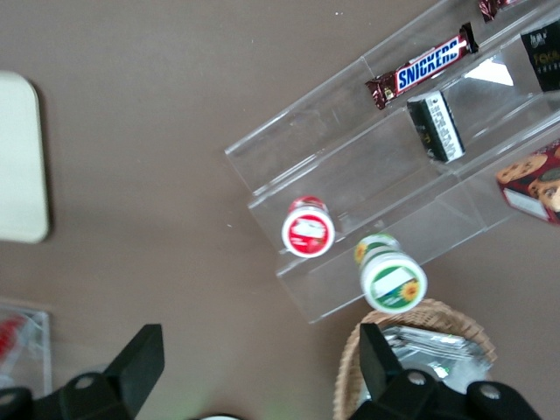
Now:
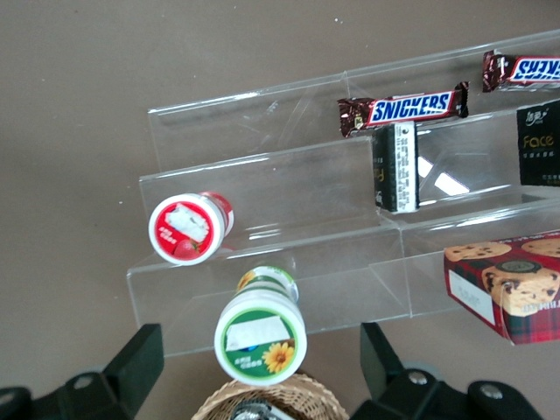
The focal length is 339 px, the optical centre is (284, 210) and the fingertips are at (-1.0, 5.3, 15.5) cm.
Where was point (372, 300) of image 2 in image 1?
[453, 229]
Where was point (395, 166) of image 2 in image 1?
[437, 129]
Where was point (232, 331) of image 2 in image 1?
[376, 286]
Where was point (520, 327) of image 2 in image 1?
out of view
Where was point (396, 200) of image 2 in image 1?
[446, 153]
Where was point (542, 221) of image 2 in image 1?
out of view
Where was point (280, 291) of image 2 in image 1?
[392, 251]
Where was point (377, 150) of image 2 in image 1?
[416, 118]
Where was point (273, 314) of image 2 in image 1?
[396, 267]
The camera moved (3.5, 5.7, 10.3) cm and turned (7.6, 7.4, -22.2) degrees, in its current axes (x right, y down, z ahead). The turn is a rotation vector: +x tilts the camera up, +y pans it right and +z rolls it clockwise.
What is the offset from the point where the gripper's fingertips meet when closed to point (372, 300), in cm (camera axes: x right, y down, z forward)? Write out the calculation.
Same point in image 1: (453, 229)
Lens distortion: small, but the parallax is too slight for a reliable depth
Depth by eye ≈ 28.6 cm
Right of the camera = (x - centre x) * depth / focal length = (372 - 284) * 28.6 / 339 = 7.4 cm
Down from the camera = (y - centre y) * depth / focal length = (300 - 210) * 28.6 / 339 = 7.6 cm
Offset = (right, down, depth) - fingertips = (7.4, 7.6, 28.6) - (-1.0, 5.3, 15.5) = (8.4, 2.3, 13.1) cm
Would the fingertips close on that exact spot? no
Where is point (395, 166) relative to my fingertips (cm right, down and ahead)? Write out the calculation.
Same point in image 1: (437, 129)
Lens distortion: small
Corrected for the turn = (437, 129) rotated by (-7.6, -7.4, 22.2) degrees = (396, 229)
Parallax in y = 229 - 166 = 63 px
Pixels from centre = 229 - 210 = 19 px
Depth = (focal length * move down - pixels from centre * move ahead) / parallax = (339 * 5.7 - 19 * 10.3) / 63 = (1932.3 - 195.7) / 63 = 1736.6 / 63 = 27.6 cm
Right of the camera = (x - centre x) * depth / focal length = (395 - 284) * 27.6 / 339 = 9.0 cm
Down from the camera = (y - centre y) * depth / focal length = (166 - 210) * 27.6 / 339 = -3.6 cm
Offset = (right, down, depth) - fingertips = (9.0, -3.6, 27.6) - (-1.0, 5.3, 15.5) = (10.0, -8.9, 12.1) cm
Would the fingertips close on that exact spot? no
